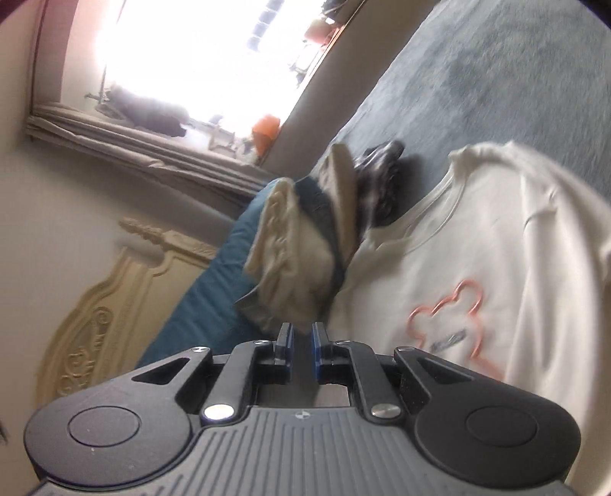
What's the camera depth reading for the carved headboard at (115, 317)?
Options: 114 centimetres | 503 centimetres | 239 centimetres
114 centimetres

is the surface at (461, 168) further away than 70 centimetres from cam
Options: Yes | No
No

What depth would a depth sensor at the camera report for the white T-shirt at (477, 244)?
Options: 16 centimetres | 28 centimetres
28 centimetres

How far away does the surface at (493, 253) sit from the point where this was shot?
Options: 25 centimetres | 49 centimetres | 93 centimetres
25 centimetres

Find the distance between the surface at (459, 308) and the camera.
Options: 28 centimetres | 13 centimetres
28 centimetres

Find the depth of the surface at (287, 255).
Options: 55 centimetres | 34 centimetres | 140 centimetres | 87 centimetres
55 centimetres

